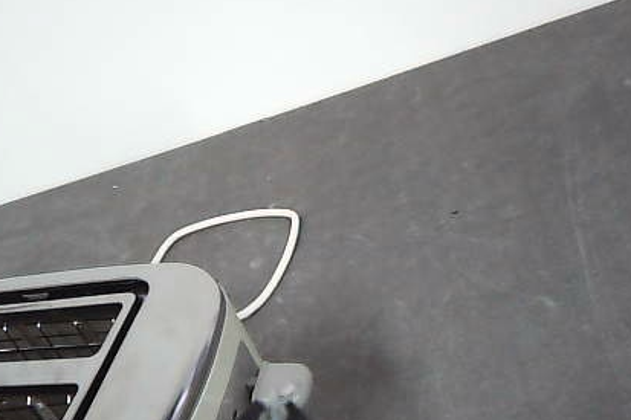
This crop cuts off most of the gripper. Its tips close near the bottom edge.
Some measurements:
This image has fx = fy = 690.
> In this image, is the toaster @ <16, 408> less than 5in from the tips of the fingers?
No.
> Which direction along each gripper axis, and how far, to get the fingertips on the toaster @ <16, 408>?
5.2in left; 4.4in down; 7.2in forward.
